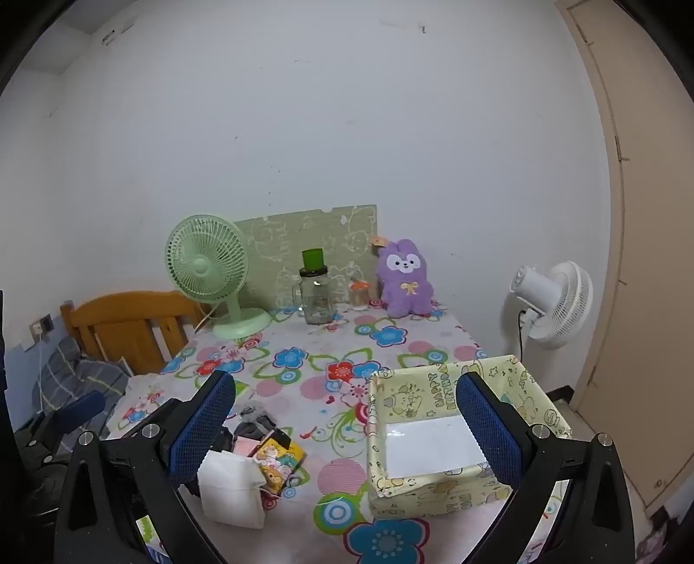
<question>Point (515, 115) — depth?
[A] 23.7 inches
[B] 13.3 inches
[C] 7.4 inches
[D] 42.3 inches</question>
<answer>[A] 23.7 inches</answer>
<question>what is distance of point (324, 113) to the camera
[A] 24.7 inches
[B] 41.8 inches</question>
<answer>[A] 24.7 inches</answer>
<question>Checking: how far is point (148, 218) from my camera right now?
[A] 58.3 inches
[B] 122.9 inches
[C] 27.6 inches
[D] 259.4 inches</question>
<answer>[C] 27.6 inches</answer>
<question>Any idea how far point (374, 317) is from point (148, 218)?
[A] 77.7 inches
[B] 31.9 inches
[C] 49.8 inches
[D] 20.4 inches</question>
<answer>[B] 31.9 inches</answer>
